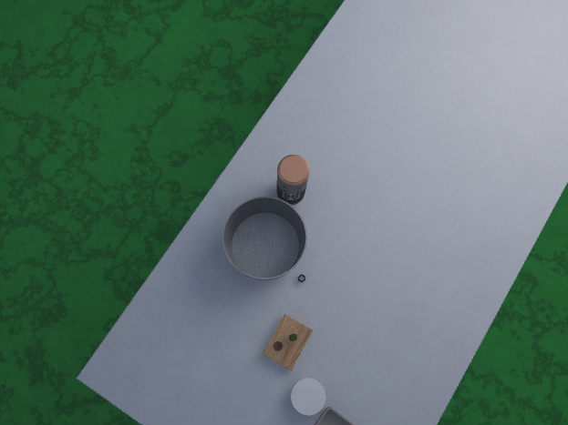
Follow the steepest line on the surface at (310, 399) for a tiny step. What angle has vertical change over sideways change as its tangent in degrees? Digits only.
0

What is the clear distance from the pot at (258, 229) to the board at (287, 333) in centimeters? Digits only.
6

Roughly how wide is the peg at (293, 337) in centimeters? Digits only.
1

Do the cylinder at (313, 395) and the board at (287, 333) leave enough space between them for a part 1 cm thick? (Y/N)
Y

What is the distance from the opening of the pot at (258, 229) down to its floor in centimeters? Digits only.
8

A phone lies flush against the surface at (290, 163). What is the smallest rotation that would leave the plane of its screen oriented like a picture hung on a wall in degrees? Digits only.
90

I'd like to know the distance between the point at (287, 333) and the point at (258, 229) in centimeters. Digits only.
19

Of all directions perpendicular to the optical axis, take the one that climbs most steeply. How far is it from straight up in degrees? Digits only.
76

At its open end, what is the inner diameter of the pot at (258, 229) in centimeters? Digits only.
14

